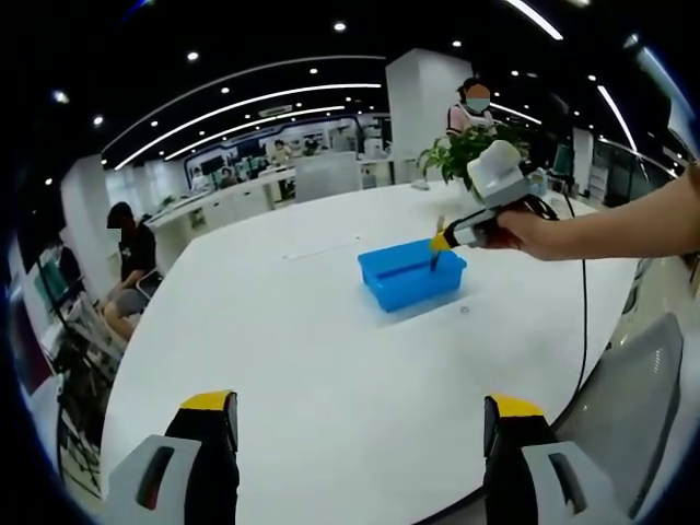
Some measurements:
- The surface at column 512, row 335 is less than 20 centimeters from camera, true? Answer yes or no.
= No.
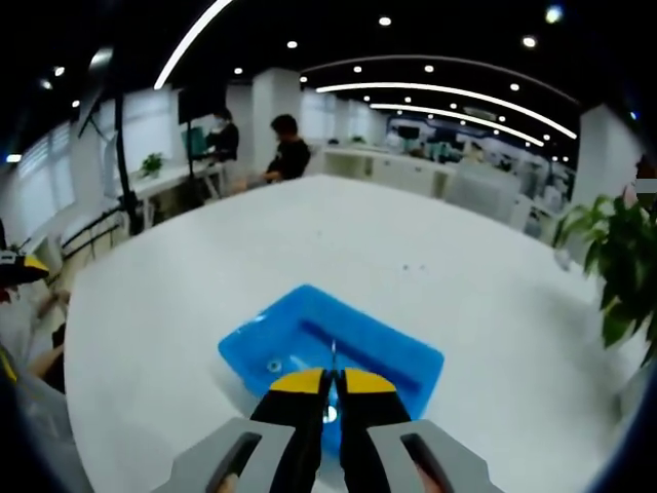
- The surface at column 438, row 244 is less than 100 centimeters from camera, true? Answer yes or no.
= Yes.
